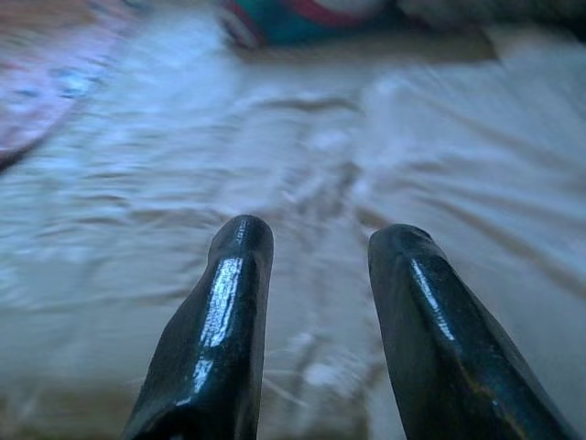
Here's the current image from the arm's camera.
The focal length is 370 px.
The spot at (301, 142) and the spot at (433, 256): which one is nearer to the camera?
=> The spot at (433, 256).
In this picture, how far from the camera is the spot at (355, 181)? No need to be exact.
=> About 534 mm.
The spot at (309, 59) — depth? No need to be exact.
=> About 875 mm.
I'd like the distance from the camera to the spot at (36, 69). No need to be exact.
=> About 901 mm.
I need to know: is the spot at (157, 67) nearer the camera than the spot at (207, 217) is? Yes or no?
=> No.
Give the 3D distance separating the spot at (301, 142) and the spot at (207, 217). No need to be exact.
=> About 233 mm.
